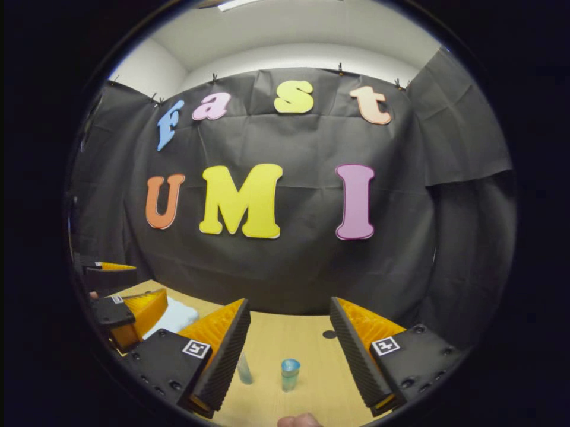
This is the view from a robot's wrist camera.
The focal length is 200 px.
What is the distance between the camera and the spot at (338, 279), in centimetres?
69.3
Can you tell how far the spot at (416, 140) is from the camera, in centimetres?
69.3
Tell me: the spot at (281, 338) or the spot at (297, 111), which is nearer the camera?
spot at (281, 338)
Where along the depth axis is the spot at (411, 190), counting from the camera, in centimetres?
68.0
